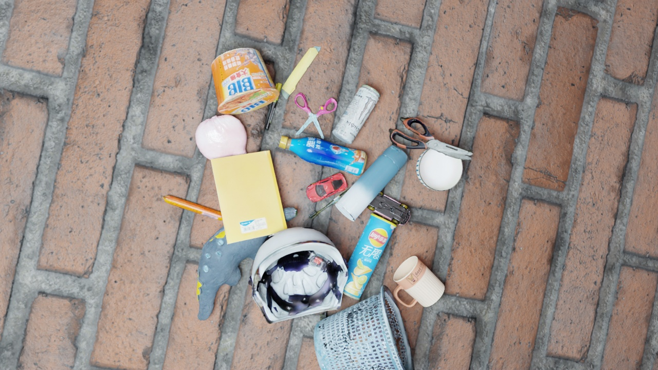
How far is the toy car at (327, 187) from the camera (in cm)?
119.6
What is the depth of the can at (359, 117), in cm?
118.9
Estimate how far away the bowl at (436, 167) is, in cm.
121.5
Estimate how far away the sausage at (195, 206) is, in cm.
115.7
